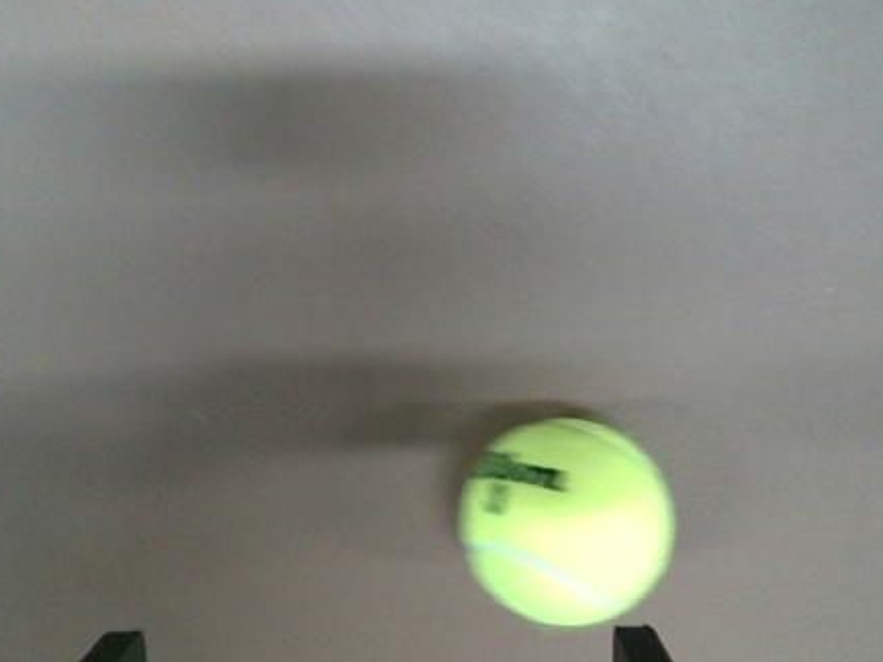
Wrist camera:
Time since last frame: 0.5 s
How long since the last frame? It has been 0.5 seconds since the last frame.
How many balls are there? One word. One
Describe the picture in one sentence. A yellow-green tennis ball with dark lettering sits on a plain grey surface, with two dark gripper tips at the bottom edge.
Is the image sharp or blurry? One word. Blurry
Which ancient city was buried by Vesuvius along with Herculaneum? Pompeii
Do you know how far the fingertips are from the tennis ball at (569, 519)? 9.7 cm
